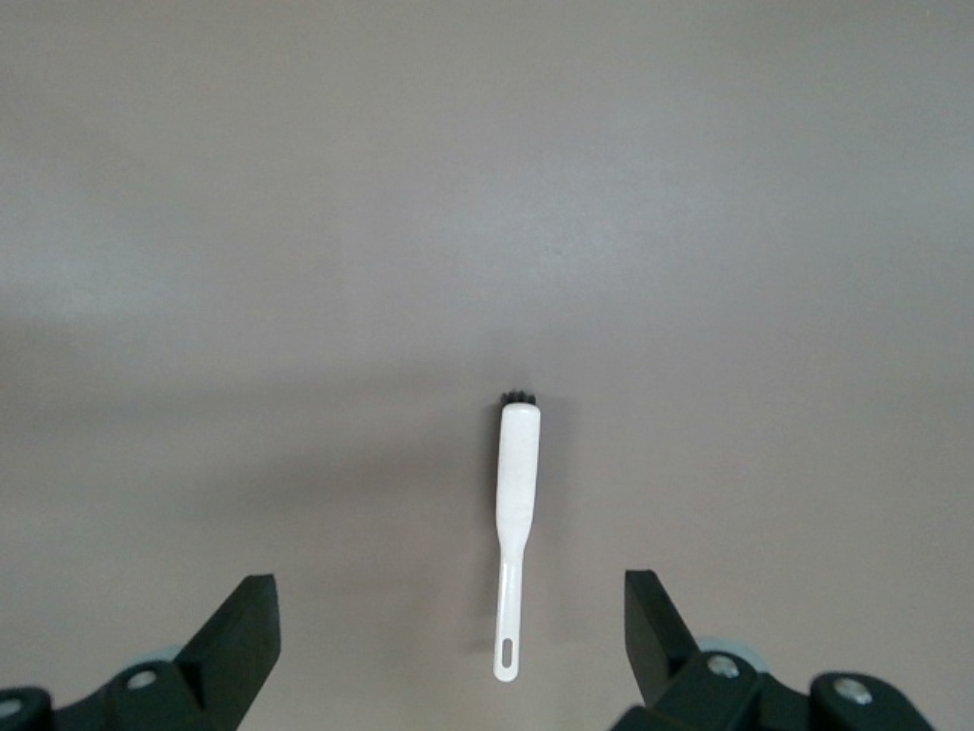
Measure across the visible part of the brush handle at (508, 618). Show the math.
True span ≈ 12.6 cm
Endpoints: (505, 681), (511, 558)
Span in the image = √((511 - 505)² + (681 - 558)²) = 123 px
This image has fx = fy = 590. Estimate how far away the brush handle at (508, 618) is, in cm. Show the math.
Depth = focal length · true span / span in the image = 590 · 12.6 / 123 = 60.4 cm
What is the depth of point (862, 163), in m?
0.60
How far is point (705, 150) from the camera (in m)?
0.60
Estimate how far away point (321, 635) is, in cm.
66.2
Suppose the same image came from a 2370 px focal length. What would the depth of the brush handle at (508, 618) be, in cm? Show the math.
Depth = focal length · true span / span in the image = 2370 · 12.6 / 123 = 242.8 cm
